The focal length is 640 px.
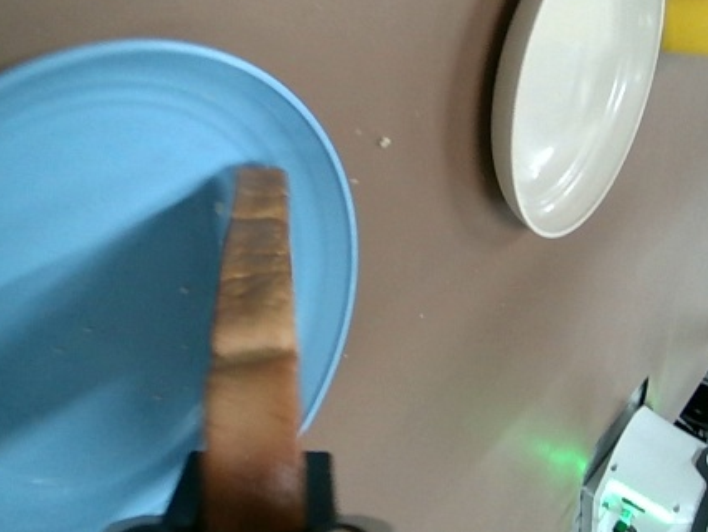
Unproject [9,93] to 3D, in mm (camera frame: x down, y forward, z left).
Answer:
(-46, 161, 91)

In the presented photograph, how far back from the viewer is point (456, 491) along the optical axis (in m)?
0.520

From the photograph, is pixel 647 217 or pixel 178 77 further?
pixel 647 217

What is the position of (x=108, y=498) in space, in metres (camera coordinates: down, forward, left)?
(0.088, 0.237, 0.093)

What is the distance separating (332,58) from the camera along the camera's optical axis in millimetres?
267

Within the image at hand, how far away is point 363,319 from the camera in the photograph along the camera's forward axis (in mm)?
342

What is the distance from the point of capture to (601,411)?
0.784 meters

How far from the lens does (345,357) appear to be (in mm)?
341

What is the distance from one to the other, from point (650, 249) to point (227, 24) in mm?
611

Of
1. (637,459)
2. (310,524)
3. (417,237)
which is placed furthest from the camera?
(637,459)

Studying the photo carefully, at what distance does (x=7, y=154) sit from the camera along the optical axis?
169 mm

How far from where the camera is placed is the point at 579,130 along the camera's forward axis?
1.448 ft

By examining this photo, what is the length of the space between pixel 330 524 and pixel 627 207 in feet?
1.840

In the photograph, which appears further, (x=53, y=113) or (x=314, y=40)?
(x=314, y=40)

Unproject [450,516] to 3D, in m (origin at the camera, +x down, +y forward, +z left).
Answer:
(0.200, 0.527, -0.076)

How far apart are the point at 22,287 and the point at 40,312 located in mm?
11

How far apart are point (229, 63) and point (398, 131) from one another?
12.8 centimetres

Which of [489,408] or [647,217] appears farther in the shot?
[647,217]

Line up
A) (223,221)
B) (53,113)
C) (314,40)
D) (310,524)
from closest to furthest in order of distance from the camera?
1. (310,524)
2. (53,113)
3. (223,221)
4. (314,40)

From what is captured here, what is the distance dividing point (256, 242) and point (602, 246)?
49.5 cm

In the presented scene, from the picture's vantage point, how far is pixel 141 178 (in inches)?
8.07

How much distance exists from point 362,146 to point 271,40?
76mm

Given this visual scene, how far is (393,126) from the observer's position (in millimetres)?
313
